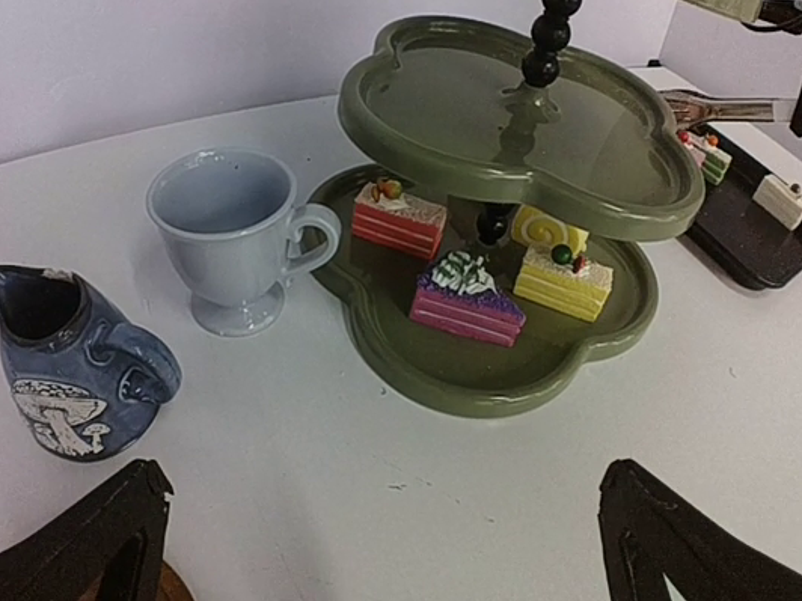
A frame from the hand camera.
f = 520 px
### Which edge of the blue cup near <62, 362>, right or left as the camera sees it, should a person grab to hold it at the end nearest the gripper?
right

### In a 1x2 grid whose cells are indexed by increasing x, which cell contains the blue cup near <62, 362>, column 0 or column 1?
column 0

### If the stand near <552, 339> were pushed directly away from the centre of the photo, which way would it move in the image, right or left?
right

